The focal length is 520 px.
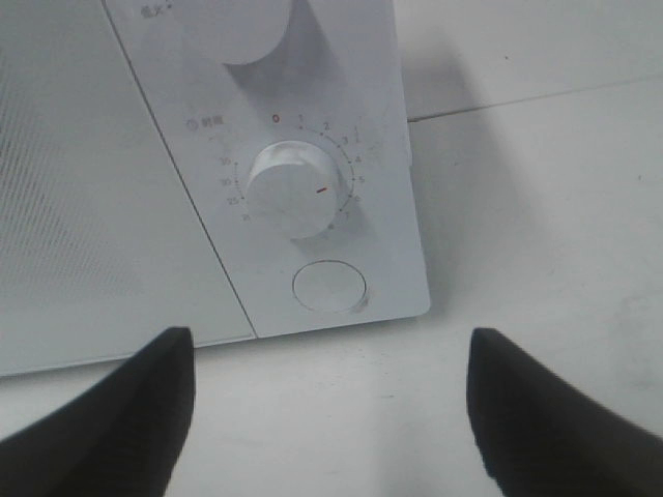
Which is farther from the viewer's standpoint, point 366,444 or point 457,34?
point 457,34

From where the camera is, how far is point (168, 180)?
221 mm

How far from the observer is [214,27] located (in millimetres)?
166

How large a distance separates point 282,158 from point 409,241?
75mm

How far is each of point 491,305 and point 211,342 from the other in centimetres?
15.4

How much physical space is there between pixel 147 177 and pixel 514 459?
179 millimetres

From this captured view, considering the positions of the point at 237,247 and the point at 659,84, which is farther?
the point at 659,84

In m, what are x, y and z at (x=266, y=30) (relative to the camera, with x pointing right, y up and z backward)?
(-0.021, 0.063, -0.165)

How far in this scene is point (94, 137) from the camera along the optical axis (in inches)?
8.31

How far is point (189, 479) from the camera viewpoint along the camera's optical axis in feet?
0.790

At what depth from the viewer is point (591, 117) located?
16.77 inches

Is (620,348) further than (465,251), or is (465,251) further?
(465,251)

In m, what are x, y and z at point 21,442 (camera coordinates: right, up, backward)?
(-0.042, -0.029, -0.071)

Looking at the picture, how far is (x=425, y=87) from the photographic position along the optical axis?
0.532 m

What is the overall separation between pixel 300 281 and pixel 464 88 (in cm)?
34.2

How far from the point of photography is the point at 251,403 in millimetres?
266

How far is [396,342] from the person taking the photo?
0.911 ft

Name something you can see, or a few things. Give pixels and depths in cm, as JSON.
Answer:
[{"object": "button", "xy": [329, 288], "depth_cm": 25.3}]
